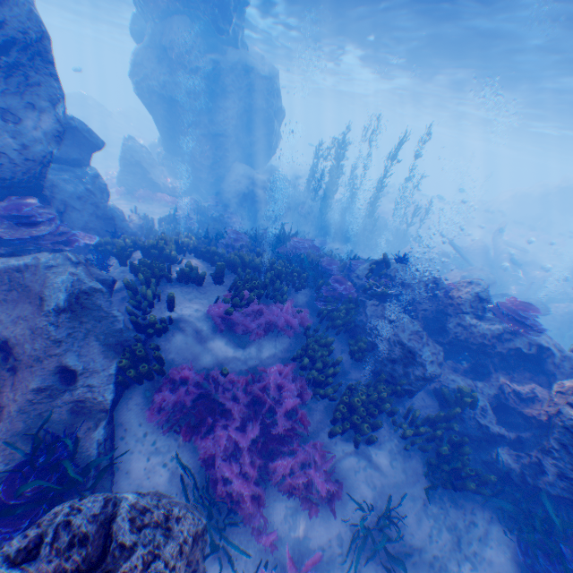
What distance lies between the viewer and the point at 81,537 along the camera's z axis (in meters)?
2.83

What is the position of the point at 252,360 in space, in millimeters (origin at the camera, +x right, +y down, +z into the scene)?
(-886, 1899, 7367)

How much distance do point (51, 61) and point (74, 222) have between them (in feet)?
15.1

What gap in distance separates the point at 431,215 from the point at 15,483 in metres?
41.8

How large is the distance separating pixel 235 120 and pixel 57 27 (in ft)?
186

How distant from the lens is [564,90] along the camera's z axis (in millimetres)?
19438

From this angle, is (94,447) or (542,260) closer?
(94,447)

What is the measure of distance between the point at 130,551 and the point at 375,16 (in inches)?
899

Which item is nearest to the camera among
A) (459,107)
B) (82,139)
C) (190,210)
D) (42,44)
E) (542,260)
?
(42,44)

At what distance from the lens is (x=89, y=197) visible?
1085 centimetres

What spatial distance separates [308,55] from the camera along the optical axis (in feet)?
87.6

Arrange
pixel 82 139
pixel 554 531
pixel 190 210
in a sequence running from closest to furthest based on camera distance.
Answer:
pixel 554 531 < pixel 82 139 < pixel 190 210

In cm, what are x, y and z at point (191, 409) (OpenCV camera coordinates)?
(-196, 253, 588)

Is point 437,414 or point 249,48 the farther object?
point 249,48

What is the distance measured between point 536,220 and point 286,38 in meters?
33.8

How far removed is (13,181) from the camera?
7.47m

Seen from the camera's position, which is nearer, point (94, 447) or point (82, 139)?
point (94, 447)

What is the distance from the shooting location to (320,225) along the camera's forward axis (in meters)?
21.1

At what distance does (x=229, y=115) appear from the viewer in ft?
62.3

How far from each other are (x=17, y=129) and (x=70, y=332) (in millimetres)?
6141

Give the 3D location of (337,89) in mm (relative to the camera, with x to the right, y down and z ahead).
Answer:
(7074, -27480, 40062)

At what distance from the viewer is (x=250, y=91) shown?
19297 mm

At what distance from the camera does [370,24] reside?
55.9 ft
